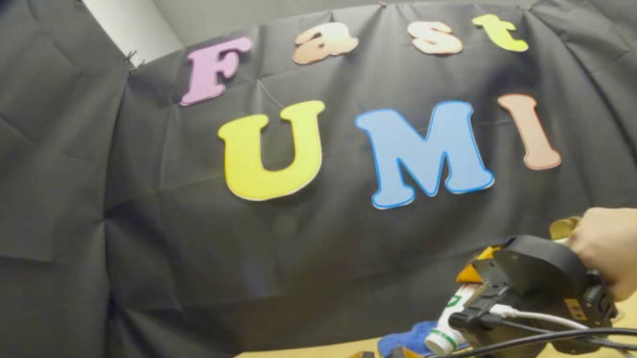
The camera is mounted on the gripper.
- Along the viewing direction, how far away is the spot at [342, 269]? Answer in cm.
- 81 cm
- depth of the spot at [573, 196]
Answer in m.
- 0.75 m
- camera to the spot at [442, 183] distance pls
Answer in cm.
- 83 cm
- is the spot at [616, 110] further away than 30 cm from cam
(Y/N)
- Y
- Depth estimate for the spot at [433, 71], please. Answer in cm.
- 97 cm
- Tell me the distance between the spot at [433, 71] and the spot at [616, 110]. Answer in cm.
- 70 cm
